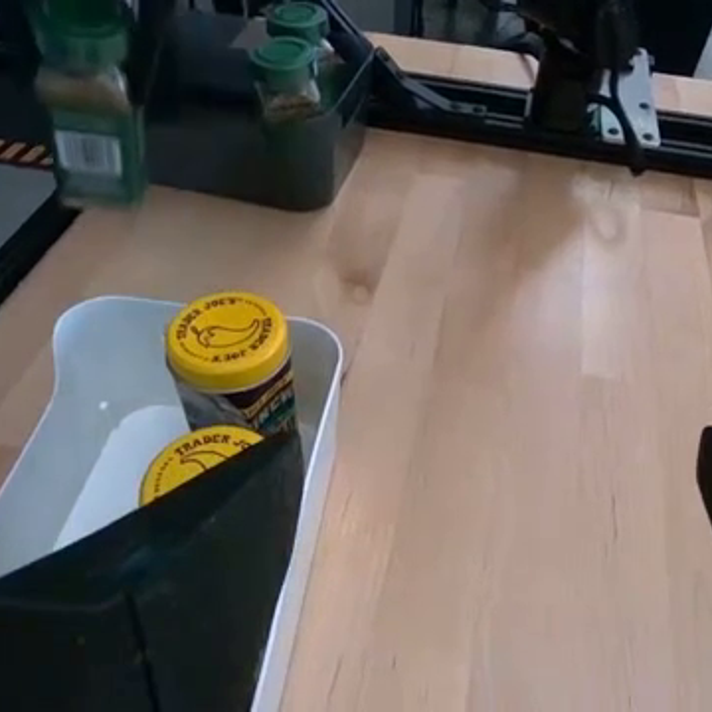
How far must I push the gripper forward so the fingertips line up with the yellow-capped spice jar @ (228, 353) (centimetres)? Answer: 14.1cm
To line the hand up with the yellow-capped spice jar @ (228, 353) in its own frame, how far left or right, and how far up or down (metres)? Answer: 0.090m left; 0.033m down
